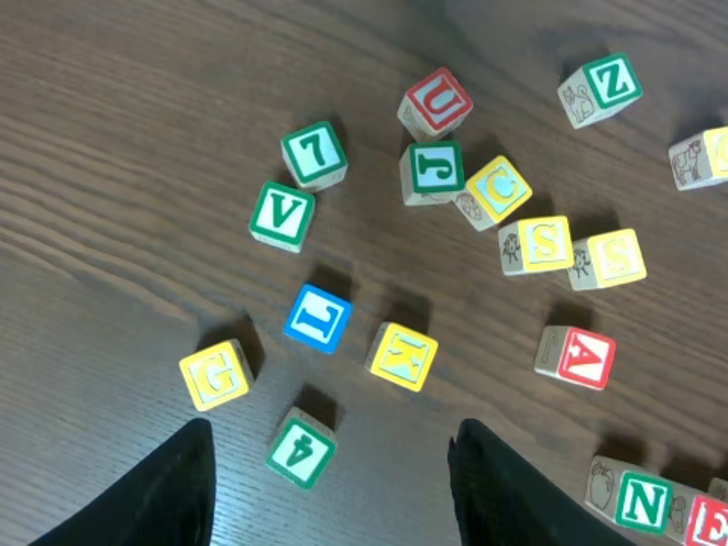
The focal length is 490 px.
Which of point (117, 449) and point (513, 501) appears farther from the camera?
point (117, 449)

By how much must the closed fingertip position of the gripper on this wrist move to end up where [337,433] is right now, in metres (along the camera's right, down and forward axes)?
(-0.009, 0.062, 0.200)

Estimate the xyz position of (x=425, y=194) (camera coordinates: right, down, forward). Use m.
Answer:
(0.035, -0.045, 0.287)

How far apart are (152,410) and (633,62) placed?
1.249 feet

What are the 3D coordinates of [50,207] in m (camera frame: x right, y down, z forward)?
(-0.191, -0.040, 0.286)

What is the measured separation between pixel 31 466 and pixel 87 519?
0.921 ft

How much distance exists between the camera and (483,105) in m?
0.324

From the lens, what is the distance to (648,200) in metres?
0.332

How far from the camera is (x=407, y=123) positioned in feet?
1.014

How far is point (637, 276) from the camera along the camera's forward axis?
294 mm

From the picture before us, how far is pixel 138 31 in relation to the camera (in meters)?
0.302

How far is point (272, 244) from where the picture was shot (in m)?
0.292

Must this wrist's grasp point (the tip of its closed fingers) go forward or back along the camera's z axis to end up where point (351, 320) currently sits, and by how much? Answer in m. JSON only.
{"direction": "forward", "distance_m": 0.207}

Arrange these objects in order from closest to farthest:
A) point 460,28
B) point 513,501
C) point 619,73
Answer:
point 513,501 → point 619,73 → point 460,28

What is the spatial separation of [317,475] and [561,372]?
0.147 m

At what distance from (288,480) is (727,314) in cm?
29.6

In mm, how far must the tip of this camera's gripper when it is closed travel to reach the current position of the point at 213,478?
23

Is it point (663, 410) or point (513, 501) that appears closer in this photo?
point (513, 501)

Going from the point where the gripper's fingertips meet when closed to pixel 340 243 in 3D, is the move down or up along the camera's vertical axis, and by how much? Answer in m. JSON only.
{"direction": "up", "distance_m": 0.052}

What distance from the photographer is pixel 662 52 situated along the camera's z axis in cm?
34.3

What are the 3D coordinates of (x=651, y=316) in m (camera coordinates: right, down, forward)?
(0.182, 0.027, 0.325)

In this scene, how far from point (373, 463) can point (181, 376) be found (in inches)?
4.97

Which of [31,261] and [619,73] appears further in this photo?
[619,73]

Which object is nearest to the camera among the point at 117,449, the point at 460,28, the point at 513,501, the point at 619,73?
the point at 513,501

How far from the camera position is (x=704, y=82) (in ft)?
1.130

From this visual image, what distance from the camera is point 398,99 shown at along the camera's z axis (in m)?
0.318

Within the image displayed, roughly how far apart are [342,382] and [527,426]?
0.117 metres
